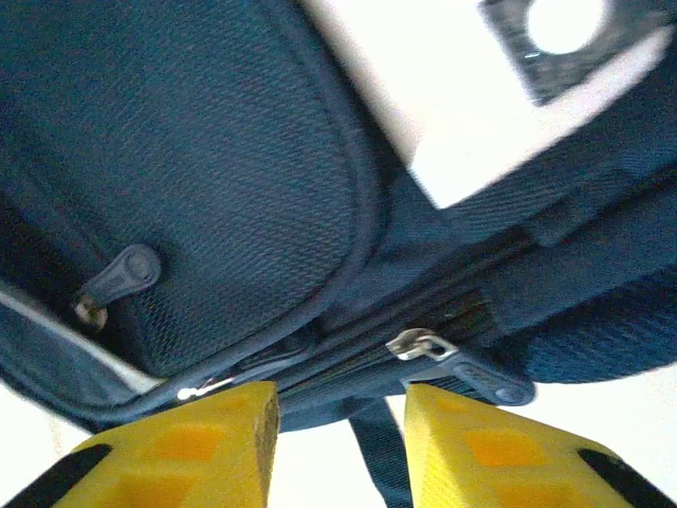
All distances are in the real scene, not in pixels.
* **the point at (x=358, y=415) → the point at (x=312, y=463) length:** 1.9in.
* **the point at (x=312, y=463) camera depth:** 9.5in.
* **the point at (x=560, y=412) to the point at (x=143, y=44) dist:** 8.5in.
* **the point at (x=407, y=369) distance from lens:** 4.8in.
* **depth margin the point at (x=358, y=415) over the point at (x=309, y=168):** 4.6in.
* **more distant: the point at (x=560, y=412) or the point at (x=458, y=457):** The point at (x=560, y=412).
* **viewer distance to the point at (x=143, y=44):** 4.3in.
